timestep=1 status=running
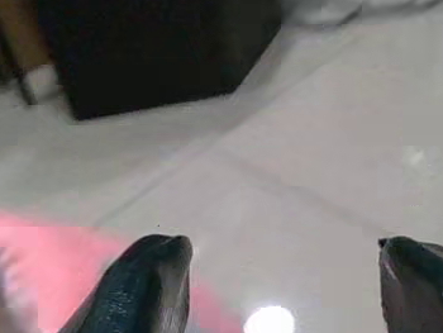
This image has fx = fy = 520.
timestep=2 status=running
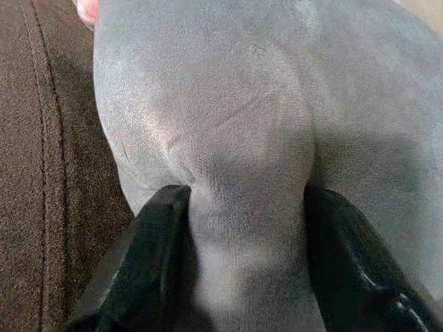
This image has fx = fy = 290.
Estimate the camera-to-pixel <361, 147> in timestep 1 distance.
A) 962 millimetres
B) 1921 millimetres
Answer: A) 962 millimetres
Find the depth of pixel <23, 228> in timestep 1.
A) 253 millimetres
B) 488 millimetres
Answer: B) 488 millimetres
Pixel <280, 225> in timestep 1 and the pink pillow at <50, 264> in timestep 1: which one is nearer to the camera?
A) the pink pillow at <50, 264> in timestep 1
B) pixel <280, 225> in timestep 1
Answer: A) the pink pillow at <50, 264> in timestep 1
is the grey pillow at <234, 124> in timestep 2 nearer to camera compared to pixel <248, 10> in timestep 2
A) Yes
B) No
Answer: A) Yes
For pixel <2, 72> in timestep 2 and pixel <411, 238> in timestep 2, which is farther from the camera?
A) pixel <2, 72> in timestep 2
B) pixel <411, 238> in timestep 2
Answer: A) pixel <2, 72> in timestep 2
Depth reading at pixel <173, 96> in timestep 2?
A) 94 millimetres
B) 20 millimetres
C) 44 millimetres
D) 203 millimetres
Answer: A) 94 millimetres
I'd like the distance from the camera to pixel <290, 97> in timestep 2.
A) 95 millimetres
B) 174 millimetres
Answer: A) 95 millimetres
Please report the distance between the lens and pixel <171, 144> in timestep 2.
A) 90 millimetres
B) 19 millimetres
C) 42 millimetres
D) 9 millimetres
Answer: A) 90 millimetres
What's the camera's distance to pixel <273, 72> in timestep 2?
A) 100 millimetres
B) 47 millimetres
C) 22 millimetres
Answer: A) 100 millimetres
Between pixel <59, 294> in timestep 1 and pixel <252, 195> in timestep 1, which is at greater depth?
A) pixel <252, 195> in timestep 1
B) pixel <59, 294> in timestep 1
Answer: A) pixel <252, 195> in timestep 1
